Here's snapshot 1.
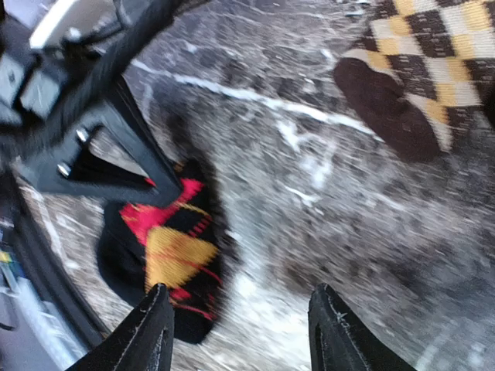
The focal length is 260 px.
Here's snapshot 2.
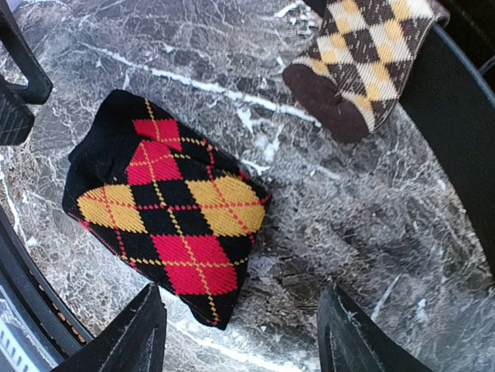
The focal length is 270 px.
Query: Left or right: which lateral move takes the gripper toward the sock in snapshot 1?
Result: left
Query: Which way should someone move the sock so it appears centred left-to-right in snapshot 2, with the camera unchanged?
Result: left
